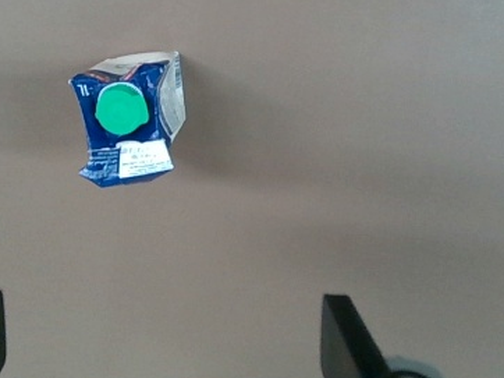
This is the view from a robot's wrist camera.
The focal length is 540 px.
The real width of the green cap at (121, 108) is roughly 3.3 cm.
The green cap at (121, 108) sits 34.9 cm from the camera.
